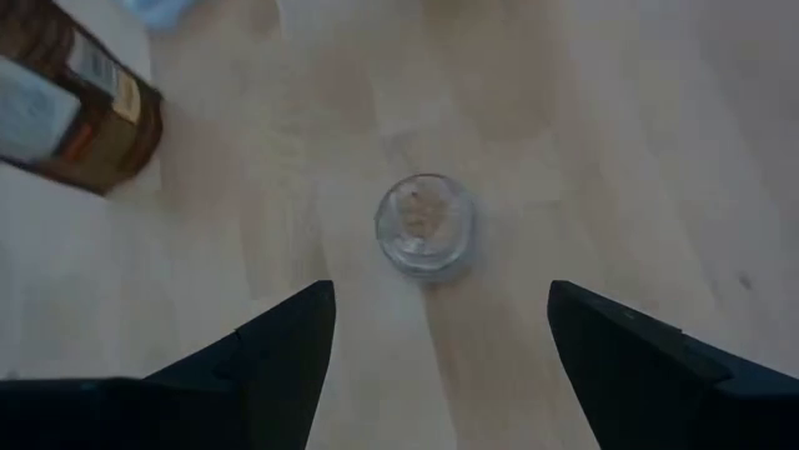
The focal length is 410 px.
[request] What lateral offset separates the bottle at x=81, y=125 from the gripper's fingertips? Report lengths in cm. No need to be exact.
[reply] left by 17
[request] Give the along-axis distance from the fingertip plane to the bottle at x=81, y=125. Report lengths in cm. No need to be exact. Just the number.
[reply] 10
[request] Homework: given the wrist camera view, must the robot's hand move up or down to point directly at the bottle at x=81, y=125?
[reply] up
